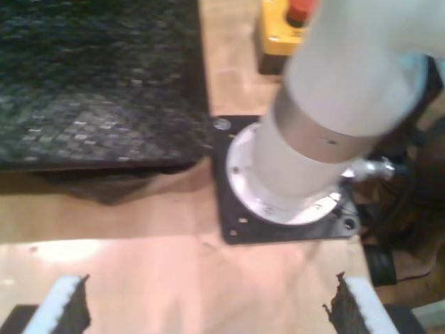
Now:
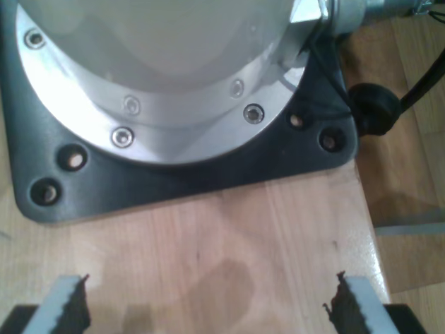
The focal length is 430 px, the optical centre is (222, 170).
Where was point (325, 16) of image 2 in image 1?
[353, 176]
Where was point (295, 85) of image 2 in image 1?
[337, 200]
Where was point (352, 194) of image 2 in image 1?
[358, 249]
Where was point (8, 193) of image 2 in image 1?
[216, 230]
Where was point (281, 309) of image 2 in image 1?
[327, 294]
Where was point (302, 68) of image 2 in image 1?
[340, 193]
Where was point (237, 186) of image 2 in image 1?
[309, 239]
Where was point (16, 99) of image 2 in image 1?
[222, 193]
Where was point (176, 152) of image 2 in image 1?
[288, 220]
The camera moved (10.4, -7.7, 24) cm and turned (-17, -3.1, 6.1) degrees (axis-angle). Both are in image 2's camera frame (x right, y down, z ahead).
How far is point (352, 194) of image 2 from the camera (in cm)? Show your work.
In image 1: (358, 249)
Lens distortion: small
With the camera's turn undone = (358, 249) rotated by (17, 3.1, -6.1) degrees = (384, 104)
Shift in y = 104 - 194 = -90 px
Pixels from centre = 104 - 170 = -66 px
Depth = (focal length * move down - pixels from centre * move ahead) / shift = (430 * (-7.7) - (-66) * 24) / (-90) = (-3311 - (-1584)) / (-90) = -1727 / (-90) = 19.2 cm
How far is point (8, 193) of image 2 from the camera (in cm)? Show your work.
In image 1: (216, 230)
Lens distortion: small
With the camera's turn undone = (216, 230) rotated by (17, 3.1, -6.1) degrees = (239, 101)
Shift in x = 239 - 8 = 231 px
Pixels from centre = 239 - 222 = 17 px
Depth = (focal length * move right - pixels from centre * move ahead) / shift = (430 * 10.4 - 17 * 24) / 231 = (4472 - 408) / 231 = 4064 / 231 = 17.6 cm
